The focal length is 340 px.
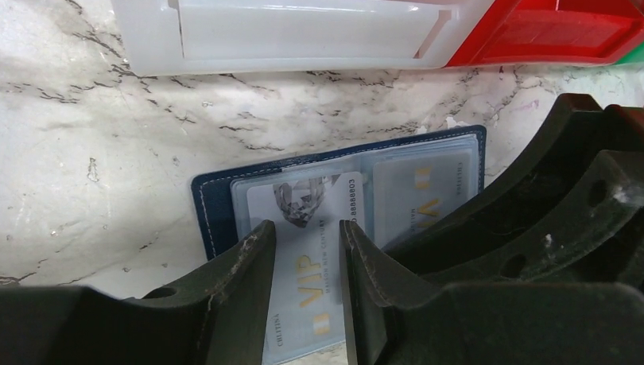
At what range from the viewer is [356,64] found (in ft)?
0.43

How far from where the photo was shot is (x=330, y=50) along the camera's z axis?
12.3 cm

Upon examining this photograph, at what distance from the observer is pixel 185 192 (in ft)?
0.48

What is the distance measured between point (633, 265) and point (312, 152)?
120 millimetres

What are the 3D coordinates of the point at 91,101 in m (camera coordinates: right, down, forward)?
(-0.085, -0.030, 0.126)

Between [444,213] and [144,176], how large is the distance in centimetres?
14.9

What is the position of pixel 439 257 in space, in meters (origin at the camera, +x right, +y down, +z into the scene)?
(0.055, 0.035, 0.160)

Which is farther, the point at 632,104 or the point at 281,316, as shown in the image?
the point at 632,104

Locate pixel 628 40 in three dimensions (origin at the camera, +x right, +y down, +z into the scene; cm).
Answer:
(15.5, -7.2, 17.1)

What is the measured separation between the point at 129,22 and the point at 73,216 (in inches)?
3.21

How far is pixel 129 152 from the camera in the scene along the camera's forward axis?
0.441ft

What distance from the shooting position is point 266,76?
0.489 feet

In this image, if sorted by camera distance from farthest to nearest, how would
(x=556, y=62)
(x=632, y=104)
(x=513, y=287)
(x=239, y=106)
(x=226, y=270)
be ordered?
(x=632, y=104)
(x=556, y=62)
(x=239, y=106)
(x=226, y=270)
(x=513, y=287)

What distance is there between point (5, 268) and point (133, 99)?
7.8 cm

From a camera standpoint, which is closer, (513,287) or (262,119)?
(513,287)

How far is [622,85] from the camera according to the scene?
249mm

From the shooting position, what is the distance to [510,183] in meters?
0.14

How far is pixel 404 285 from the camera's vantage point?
78 mm

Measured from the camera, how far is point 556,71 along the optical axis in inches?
8.63

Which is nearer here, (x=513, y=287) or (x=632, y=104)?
(x=513, y=287)

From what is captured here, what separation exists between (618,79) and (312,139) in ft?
0.79

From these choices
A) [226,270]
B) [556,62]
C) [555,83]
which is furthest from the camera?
[555,83]

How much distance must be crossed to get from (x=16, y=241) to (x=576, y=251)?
18.4 centimetres
